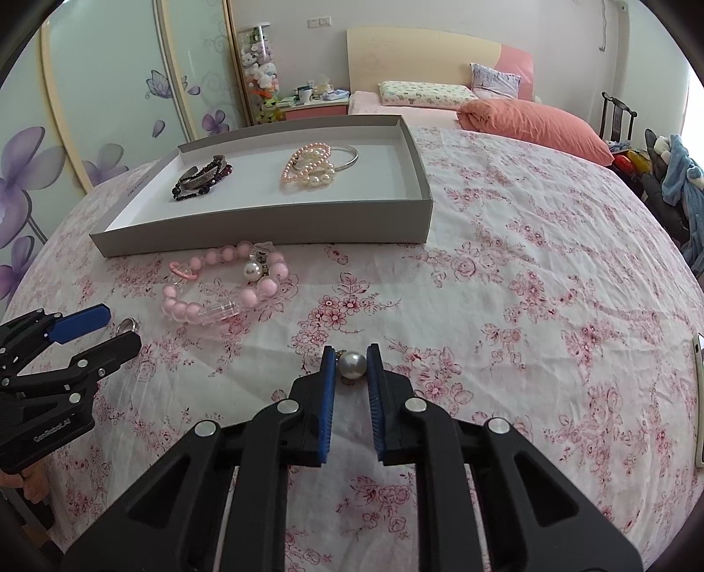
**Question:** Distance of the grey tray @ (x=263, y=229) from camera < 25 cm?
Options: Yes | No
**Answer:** Yes

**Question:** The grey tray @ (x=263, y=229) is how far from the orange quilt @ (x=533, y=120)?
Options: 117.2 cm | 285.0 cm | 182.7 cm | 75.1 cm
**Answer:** 117.2 cm

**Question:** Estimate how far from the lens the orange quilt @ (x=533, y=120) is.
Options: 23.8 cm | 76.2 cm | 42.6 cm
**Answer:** 76.2 cm

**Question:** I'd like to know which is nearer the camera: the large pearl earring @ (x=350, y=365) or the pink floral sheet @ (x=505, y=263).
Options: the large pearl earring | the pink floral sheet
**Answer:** the large pearl earring

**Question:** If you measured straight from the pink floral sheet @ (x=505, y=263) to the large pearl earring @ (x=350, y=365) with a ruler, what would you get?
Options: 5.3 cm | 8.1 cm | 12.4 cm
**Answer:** 12.4 cm

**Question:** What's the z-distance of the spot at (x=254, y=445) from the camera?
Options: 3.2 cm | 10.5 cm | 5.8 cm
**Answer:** 5.8 cm

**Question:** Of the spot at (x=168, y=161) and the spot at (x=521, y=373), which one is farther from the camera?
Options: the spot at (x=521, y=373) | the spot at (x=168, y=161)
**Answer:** the spot at (x=168, y=161)

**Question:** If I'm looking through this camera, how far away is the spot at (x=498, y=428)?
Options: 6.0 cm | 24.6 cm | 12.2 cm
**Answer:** 6.0 cm

